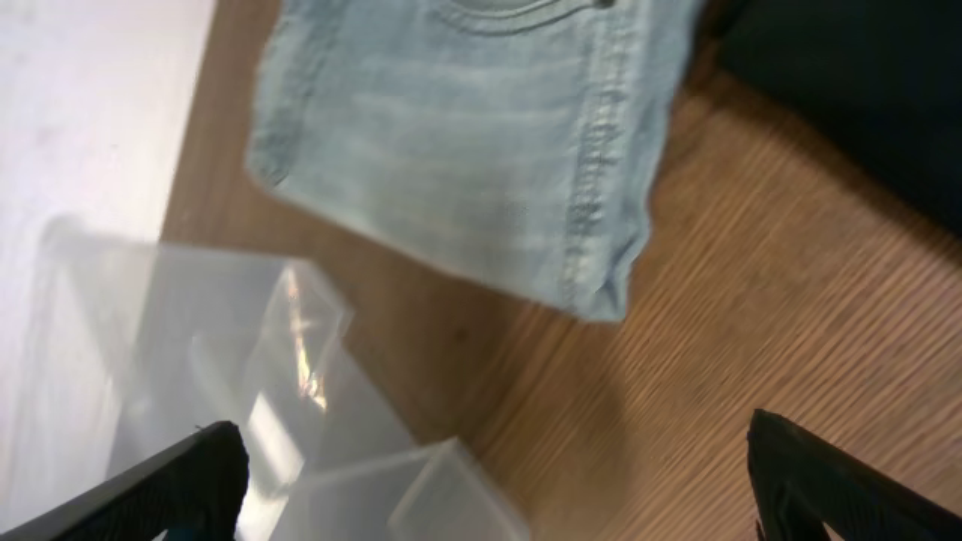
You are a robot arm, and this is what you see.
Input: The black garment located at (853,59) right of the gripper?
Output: Yep.
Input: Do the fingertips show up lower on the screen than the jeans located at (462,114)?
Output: Yep.
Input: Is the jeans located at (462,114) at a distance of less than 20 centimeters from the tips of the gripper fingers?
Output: Yep.
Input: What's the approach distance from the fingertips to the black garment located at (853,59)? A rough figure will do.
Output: About 7 centimeters.
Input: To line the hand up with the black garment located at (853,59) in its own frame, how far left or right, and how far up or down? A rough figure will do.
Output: Right: 10 centimeters and up: 7 centimeters.
